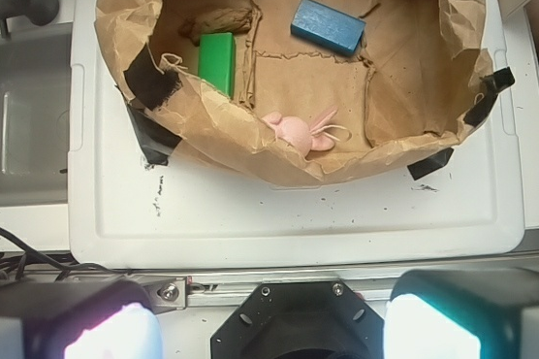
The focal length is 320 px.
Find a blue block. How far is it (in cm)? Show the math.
Pixel: (328, 24)
Endpoints: (294, 15), (359, 41)
Apparent size = √((359 - 294)² + (41 - 15)²) = 70 px
Actual size ≈ 6.3 cm
Distance = focal length · actual size / apparent size = 320 · 6.3 / 70 = 28.8 cm
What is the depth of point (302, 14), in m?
0.283
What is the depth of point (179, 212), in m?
0.289
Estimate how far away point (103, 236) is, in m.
0.289
